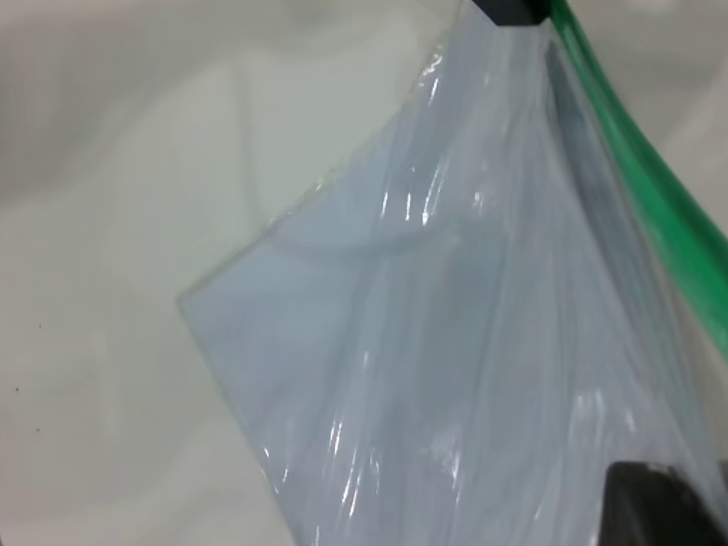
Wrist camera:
Compare the depth of point (53,176) and point (423,481). Which is farther? Answer: point (53,176)
Where along the depth axis is point (17,371), counting from the camera (millimetres)? Leave out the unit. Answer: 429
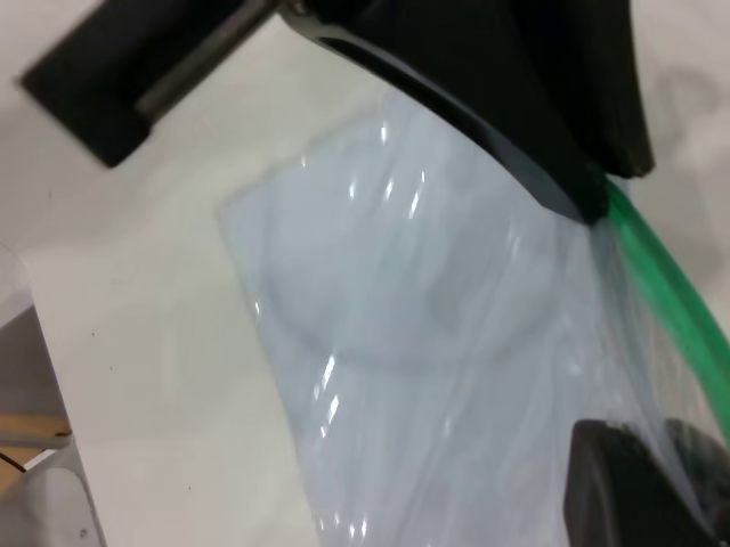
Compare the depth of point (59,350) and point (309,513). Which is farther? Answer: point (59,350)
Where along the depth axis is point (321,248), counting from the camera (millimetres)? Leave out the unit. Answer: 365
